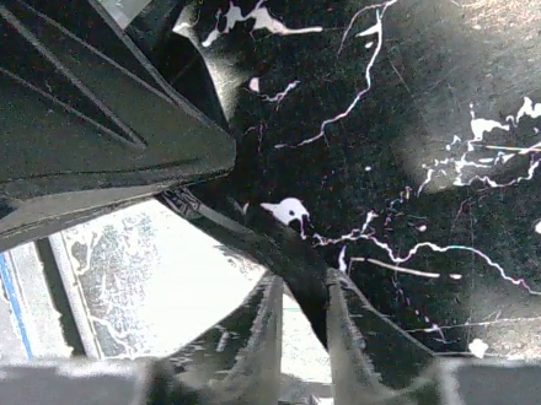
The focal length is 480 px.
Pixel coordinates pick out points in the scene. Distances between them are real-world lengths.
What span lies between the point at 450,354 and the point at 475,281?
30mm

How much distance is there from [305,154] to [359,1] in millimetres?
60

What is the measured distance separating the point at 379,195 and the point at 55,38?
0.12m

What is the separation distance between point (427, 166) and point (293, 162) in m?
0.06

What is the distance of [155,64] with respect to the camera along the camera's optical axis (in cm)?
14.9

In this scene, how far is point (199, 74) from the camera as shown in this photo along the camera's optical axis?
0.538 ft

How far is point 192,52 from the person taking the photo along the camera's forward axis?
16.6 cm

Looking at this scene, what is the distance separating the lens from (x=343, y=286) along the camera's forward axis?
12.4cm

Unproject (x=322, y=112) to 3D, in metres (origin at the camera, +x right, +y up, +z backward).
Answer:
(0.021, 0.035, -0.188)

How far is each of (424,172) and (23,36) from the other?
0.12 m

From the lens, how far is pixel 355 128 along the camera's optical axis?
180 millimetres

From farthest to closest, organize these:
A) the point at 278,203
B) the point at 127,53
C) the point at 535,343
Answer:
1. the point at 278,203
2. the point at 535,343
3. the point at 127,53

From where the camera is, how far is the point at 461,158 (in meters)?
0.16

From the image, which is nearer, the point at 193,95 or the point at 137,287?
the point at 193,95

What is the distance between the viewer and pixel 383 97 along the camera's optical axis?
17.1 cm

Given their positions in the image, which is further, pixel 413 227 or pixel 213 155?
pixel 413 227

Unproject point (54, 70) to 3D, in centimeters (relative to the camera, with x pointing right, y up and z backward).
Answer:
(-4.6, 2.8, -10.7)

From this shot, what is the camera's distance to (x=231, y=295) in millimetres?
238

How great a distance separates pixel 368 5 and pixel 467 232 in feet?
0.28

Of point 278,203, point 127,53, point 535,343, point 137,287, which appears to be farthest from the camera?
point 137,287

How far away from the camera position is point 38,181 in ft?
0.30

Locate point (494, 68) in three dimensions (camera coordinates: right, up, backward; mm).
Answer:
(70, 42, -145)
